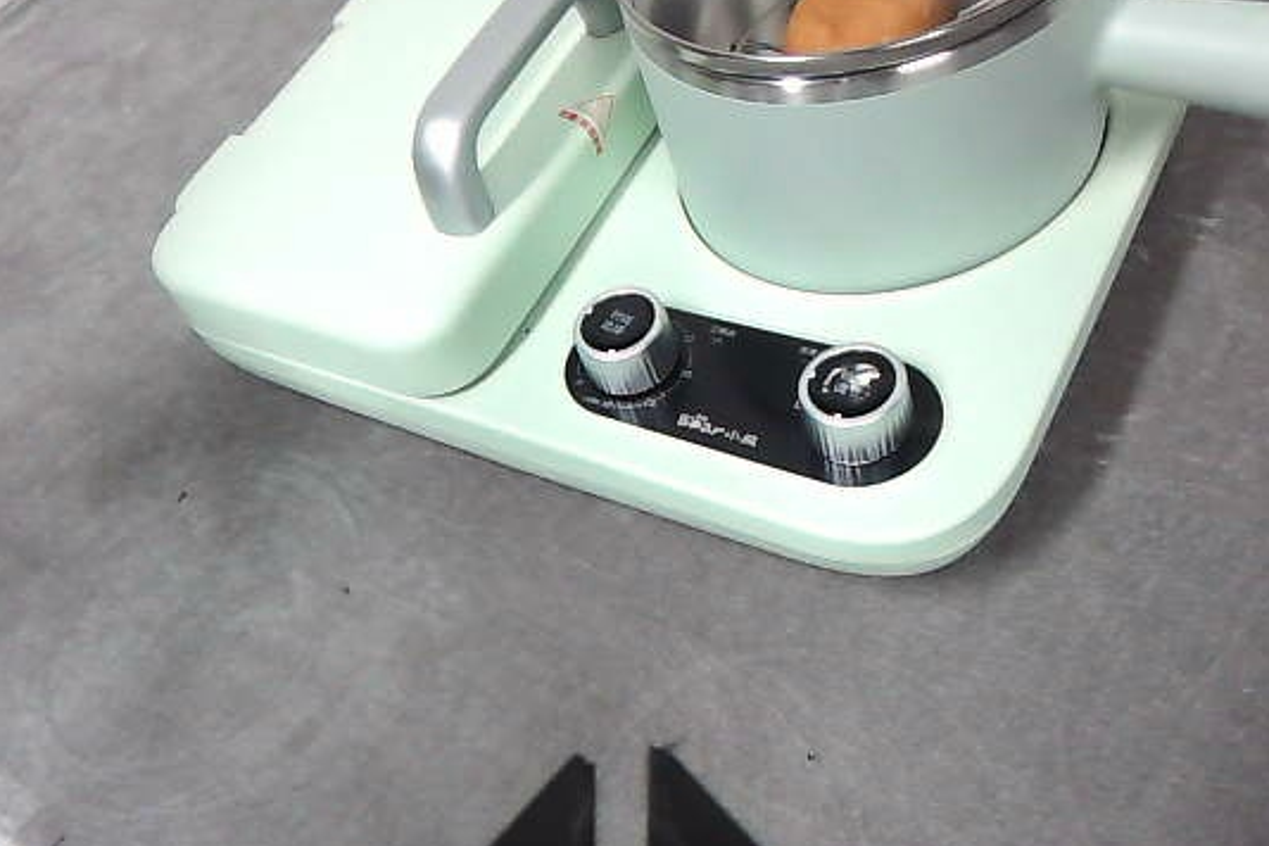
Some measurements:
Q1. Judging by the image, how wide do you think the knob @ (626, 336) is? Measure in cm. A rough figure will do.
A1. Roughly 3 centimeters

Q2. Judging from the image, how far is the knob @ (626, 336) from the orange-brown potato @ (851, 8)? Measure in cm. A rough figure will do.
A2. Roughly 12 centimeters

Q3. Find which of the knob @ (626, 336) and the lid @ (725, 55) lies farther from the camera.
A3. The knob

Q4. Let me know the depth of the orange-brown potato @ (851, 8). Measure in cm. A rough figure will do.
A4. Roughly 32 centimeters

